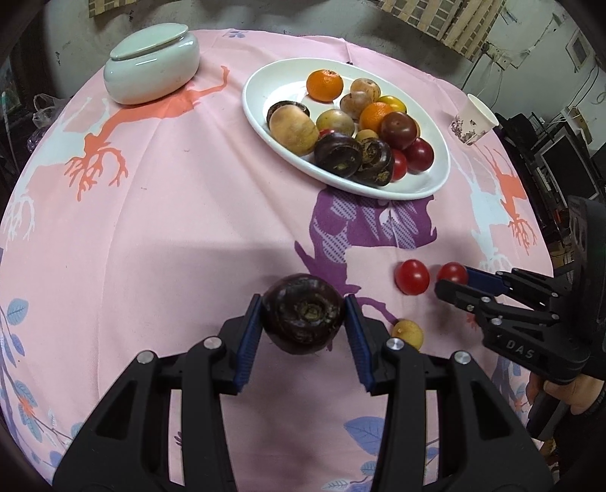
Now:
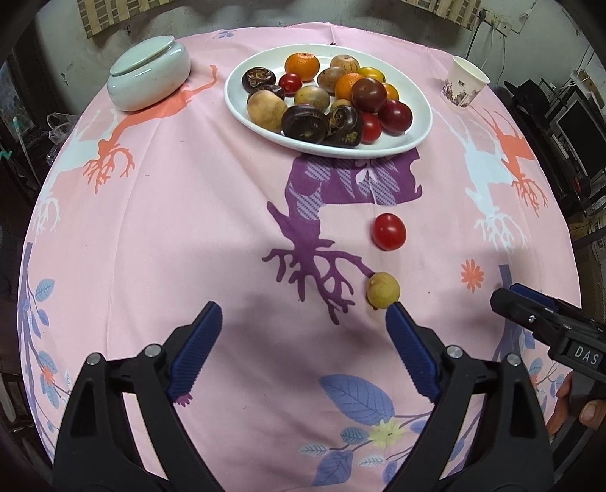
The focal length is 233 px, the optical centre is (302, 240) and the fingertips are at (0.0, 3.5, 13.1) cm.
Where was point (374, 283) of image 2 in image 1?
[401, 332]
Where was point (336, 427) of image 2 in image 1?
[357, 463]
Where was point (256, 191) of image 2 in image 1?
[280, 226]
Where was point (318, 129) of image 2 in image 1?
[354, 163]
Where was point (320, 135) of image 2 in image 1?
[353, 169]
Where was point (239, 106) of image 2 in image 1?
[259, 120]
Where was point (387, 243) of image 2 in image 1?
[412, 289]
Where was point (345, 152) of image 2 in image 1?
[373, 191]
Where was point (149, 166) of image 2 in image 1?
[145, 177]
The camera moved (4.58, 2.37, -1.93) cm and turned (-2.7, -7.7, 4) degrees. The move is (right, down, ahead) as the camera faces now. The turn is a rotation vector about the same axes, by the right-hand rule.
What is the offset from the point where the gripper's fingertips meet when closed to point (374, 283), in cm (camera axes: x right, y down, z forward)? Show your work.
Match in image 1: (401, 332)
Lens distortion: too large to triangulate
Estimated depth: about 16.4 cm
Right of the camera: about 5.3 cm
Down from the camera: about 3.2 cm
Offset = (right, down, depth) - fingertips = (5.3, 3.2, 16.4) - (0.0, 3.5, 13.1) = (5.3, -0.3, 3.3) cm
If I closed now, would that point be between the fingertips? no
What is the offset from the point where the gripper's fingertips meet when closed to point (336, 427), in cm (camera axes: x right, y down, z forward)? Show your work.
Match in image 1: (357, 463)
Lens distortion: too large to triangulate
Estimated depth: about 13.8 cm
Right of the camera: about 2.7 cm
Down from the camera: about 14.7 cm
Offset = (right, down, depth) - fingertips = (2.7, 14.7, 13.8) - (0.0, 3.5, 13.1) = (2.7, 11.2, 0.7) cm
If I closed now, would that point be between the fingertips? no
